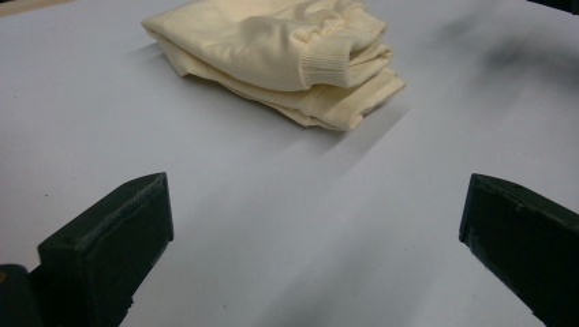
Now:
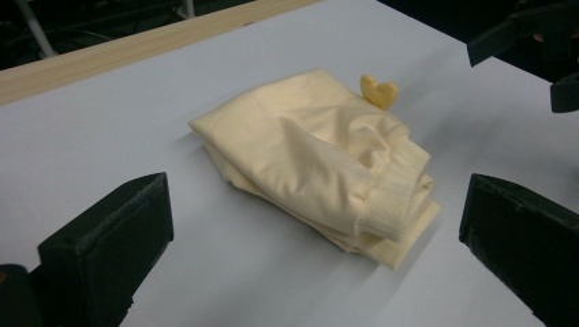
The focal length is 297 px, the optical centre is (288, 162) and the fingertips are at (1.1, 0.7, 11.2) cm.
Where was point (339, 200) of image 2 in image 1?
[281, 45]
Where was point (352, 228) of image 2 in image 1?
[298, 73]
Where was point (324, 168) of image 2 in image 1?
[268, 26]
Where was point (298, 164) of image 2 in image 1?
[246, 34]
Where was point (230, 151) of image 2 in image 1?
[178, 35]
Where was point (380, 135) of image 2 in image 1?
[335, 11]
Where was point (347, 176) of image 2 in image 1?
[289, 24]
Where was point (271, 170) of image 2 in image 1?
[219, 44]
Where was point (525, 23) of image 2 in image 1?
out of view
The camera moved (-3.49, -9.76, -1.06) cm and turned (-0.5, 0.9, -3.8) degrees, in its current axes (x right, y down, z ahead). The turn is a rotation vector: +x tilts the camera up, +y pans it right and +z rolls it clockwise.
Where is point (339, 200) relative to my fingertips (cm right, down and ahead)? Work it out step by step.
Match in image 1: (281, 45)
Lens distortion: small
With the camera's turn undone = (281, 45) rotated by (0.5, -0.9, 3.8) degrees = (284, 42)
Parallax in y = 42 - 200 = -158 px
Pixels from centre = 42 - 162 = -120 px
Depth = (focal length * move down - pixels from centre * move ahead) / parallax = (297 * (-9.76) - (-120) * (-1.06)) / (-158) = (-2898.72 - 127.2) / (-158) = -3025.92 / (-158) = 19.2 cm
Right of the camera = (x - centre x) * depth / focal length = (339 - 288) * 19.2 / 297 = 3.3 cm
Down from the camera = (y - centre y) * depth / focal length = (200 - 162) * 19.2 / 297 = 2.5 cm
Offset = (right, down, depth) - fingertips = (3.3, 2.5, 19.2) - (1.1, 0.7, 11.2) = (2.2, 1.8, 8.0) cm
Would closing now pinch that exact spot? no
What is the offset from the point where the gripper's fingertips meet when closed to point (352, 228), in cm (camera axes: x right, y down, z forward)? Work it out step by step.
Match in image 1: (298, 73)
Lens distortion: small
With the camera's turn undone = (298, 73) rotated by (0.5, -0.9, 3.8) degrees = (299, 71)
Parallax in y = 71 - 228 = -157 px
Pixels from centre = 71 - 162 = -91 px
Depth = (focal length * move down - pixels from centre * move ahead) / parallax = (297 * (-9.76) - (-91) * (-1.06)) / (-157) = (-2898.72 - 96.46) / (-157) = -2995.18 / (-157) = 19.1 cm
Right of the camera = (x - centre x) * depth / focal length = (352 - 288) * 19.1 / 297 = 4.1 cm
Down from the camera = (y - centre y) * depth / focal length = (228 - 162) * 19.1 / 297 = 4.2 cm
Offset = (right, down, depth) - fingertips = (4.1, 4.2, 19.1) - (1.1, 0.7, 11.2) = (3.0, 3.5, 7.9) cm
Would closing now pinch that exact spot? no
